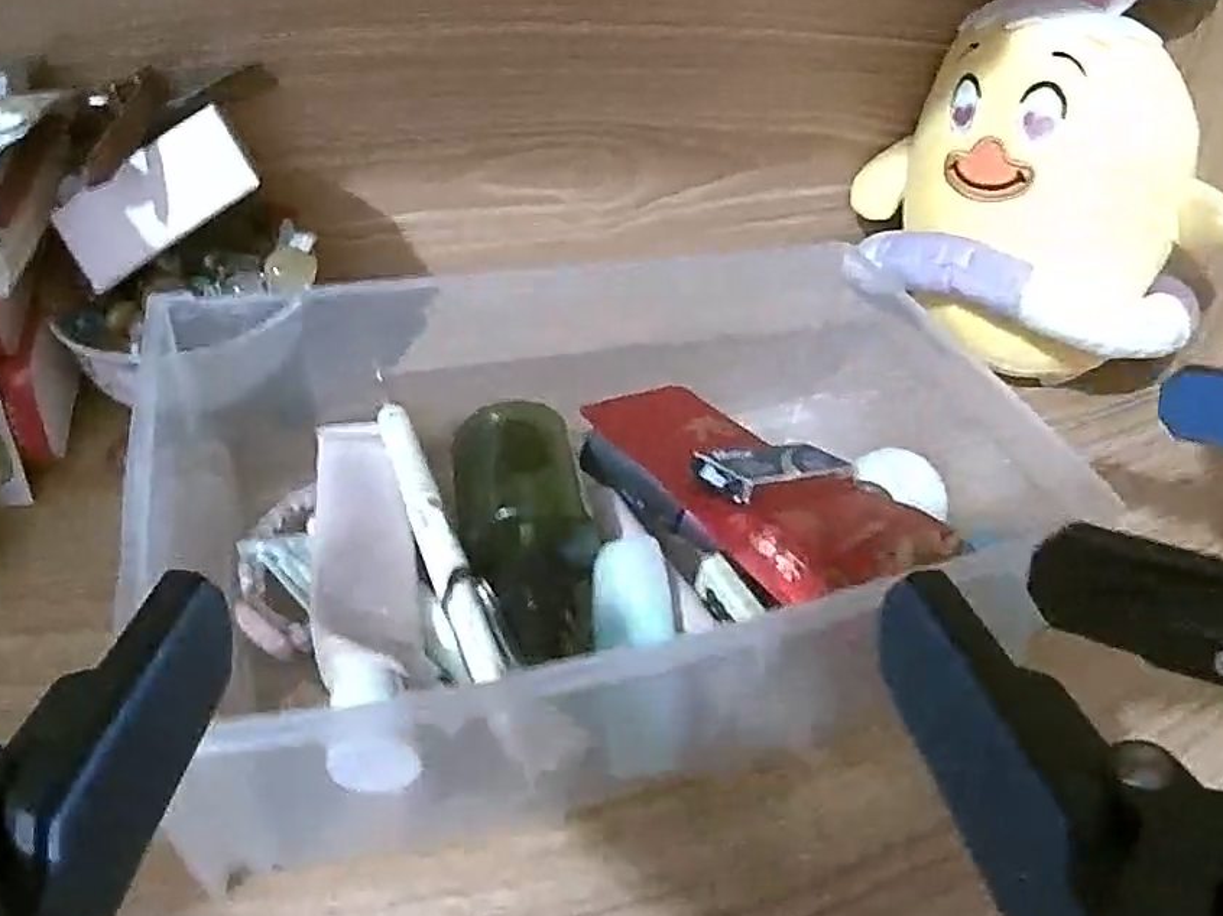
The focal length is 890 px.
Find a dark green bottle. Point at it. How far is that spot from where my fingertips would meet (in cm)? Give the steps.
Where the fingertips would meet: at (554, 576), depth: about 13.1 cm
Dark green bottle: at (521, 517), depth: about 24.9 cm
Forward = object depth - fingertip depth = 24.9 - 13.1 = 11.8 cm
Right of the fingertips: about -1.0 cm
Down from the fingertips: about 1.4 cm
Straight-line distance = sqrt(forward^2 + right^2 + down^2) = sqrt(11.8^2 + (-1.0)^2 + 1.4^2) = 11.9 cm
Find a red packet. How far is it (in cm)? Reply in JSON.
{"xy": [810, 538], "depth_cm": 24.1}
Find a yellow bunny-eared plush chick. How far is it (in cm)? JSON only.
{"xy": [1050, 146], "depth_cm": 32.7}
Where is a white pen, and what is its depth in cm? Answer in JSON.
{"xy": [480, 634], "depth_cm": 22.8}
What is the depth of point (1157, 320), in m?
0.311
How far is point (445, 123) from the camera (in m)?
0.380
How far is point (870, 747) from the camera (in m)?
0.232
